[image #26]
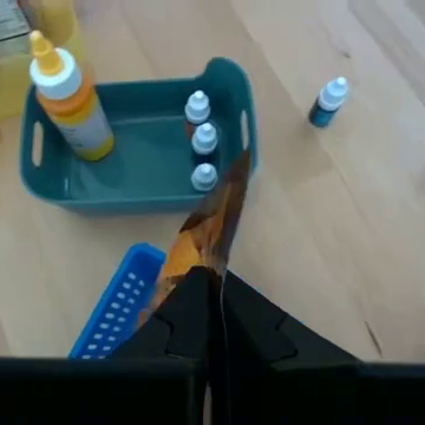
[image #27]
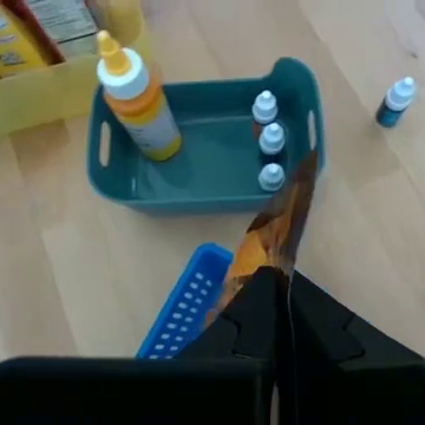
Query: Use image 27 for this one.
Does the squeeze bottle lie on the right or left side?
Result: Left.
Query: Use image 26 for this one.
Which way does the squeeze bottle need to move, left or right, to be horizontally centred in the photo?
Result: Right.
